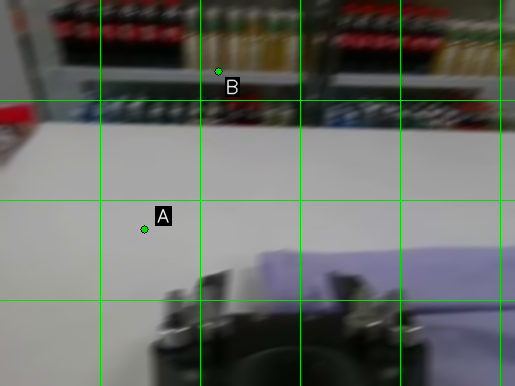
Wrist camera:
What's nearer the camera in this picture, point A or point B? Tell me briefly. Point A is closer.
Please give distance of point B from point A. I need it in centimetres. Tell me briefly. That's roughly 104 cm.
